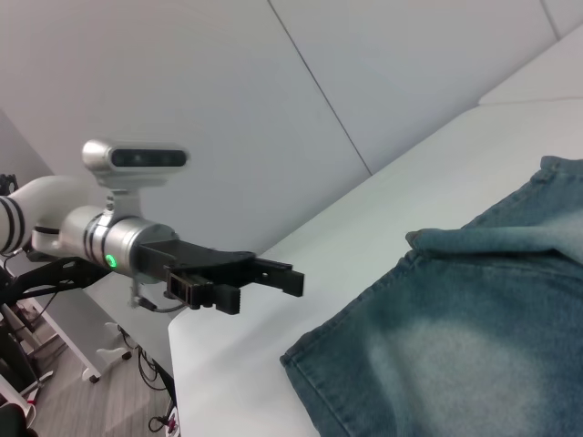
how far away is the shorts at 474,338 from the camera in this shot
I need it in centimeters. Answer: 40.0
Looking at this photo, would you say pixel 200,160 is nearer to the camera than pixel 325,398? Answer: no
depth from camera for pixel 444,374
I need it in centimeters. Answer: 38.5
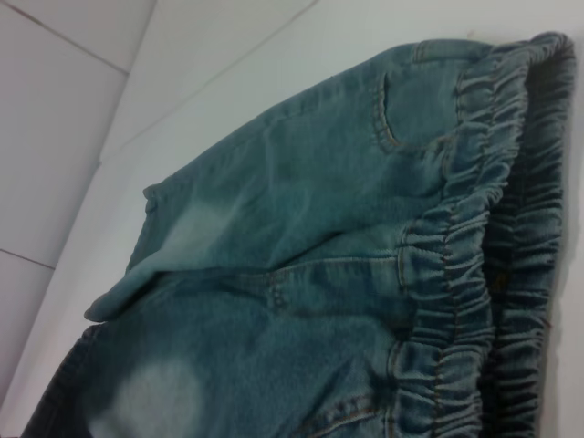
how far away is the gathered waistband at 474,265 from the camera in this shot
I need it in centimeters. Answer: 24.1
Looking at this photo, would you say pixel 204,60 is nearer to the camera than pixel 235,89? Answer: no
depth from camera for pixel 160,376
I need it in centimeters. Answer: 46.4
